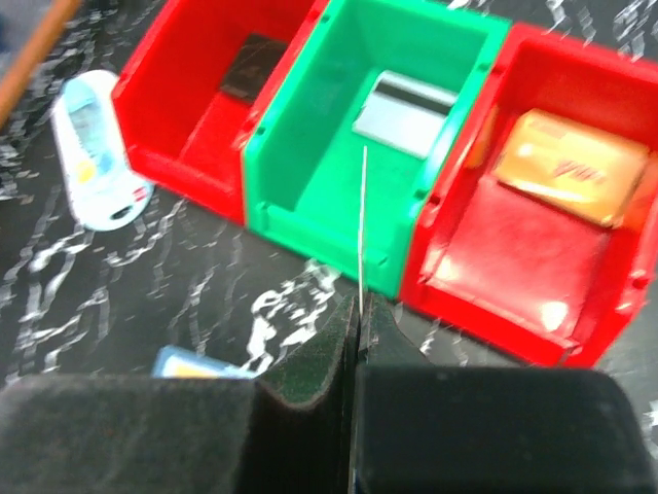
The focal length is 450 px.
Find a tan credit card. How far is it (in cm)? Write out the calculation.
Pixel: (568, 162)
Endpoints: (554, 204), (586, 125)
Apparent size = √((586 - 554)² + (204 - 125)²) = 85 px
Real size ≈ 6.1 cm
Depth = focal length · real size / apparent size = 450 · 6.1 / 85 = 32.3 cm
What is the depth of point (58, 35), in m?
0.42
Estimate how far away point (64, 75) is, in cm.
43.2
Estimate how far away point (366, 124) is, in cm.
35.3
